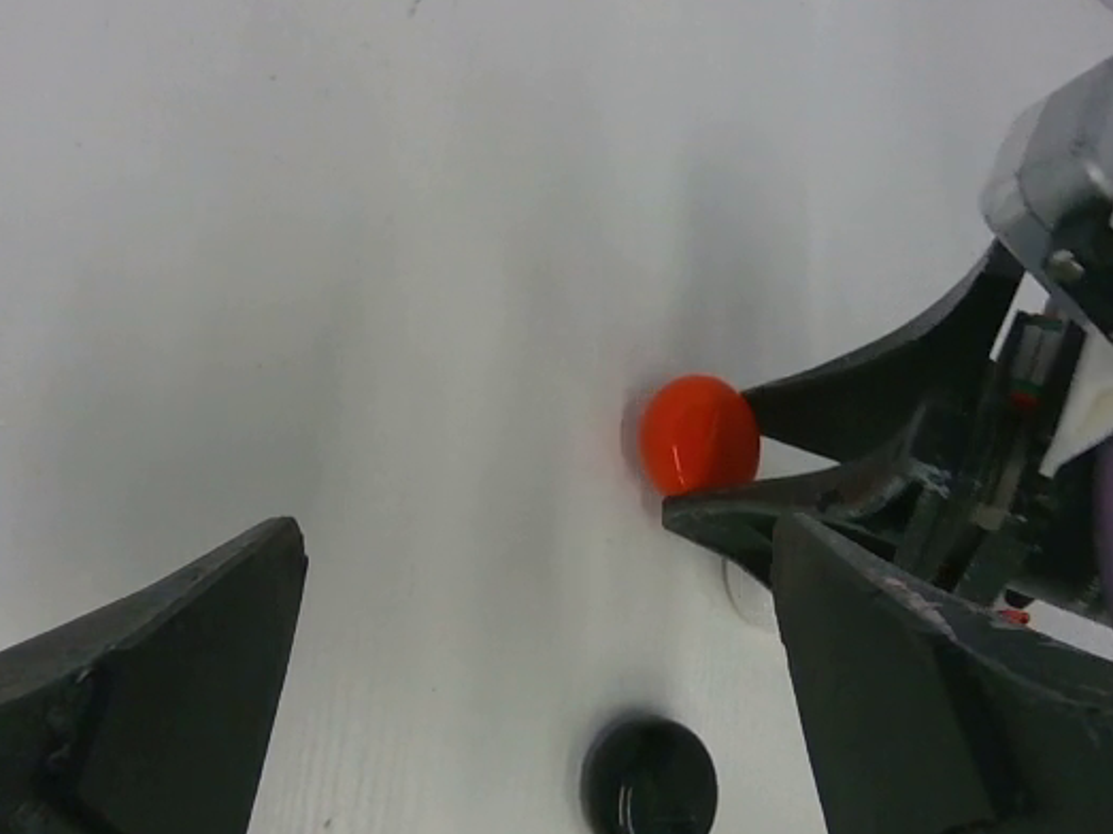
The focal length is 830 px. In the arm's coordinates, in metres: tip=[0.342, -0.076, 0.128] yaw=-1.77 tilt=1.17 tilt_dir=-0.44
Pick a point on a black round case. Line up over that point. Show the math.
Black round case: at (652, 792)
Spot straight below the gripper: (343, 568)
Gap right in the picture ~ 0.101 m
Gap up in the picture ~ -0.070 m
Picture right, in the arm's axes = (cos(yaw), sin(yaw)) = (cos(-1.77), sin(-1.77)) = (-0.198, -0.980)
Picture up, in the arm's axes = (-sin(yaw), cos(yaw)) = (0.980, -0.198)
Move = gap right * picture right + gap up * picture up = 0.101 * (-0.198, -0.980) + (-0.070) * (0.980, -0.198) = (-0.089, -0.085) m
New position = tip + move = (0.342, -0.076) + (-0.089, -0.085) = (0.253, -0.161) m
Length of the move = sqrt((-0.089)**2 + (-0.085)**2) = 0.123 m
Lined up before moving (within 0.02 m)? 0.123 >= 0.02, so no
